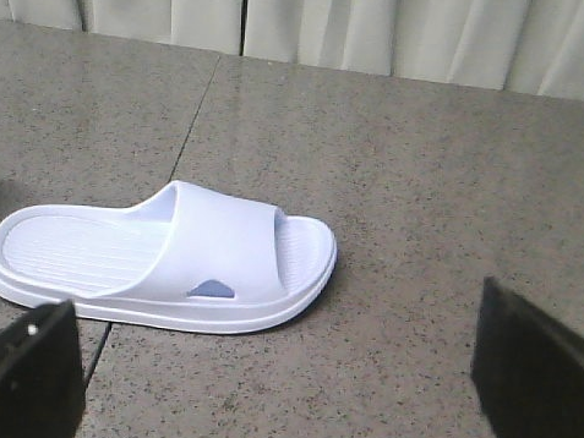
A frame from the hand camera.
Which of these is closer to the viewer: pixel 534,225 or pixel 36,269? Pixel 36,269.
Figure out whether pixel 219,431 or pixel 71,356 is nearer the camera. Pixel 71,356.
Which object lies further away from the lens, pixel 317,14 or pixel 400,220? Pixel 317,14.
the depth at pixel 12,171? ~51 cm.
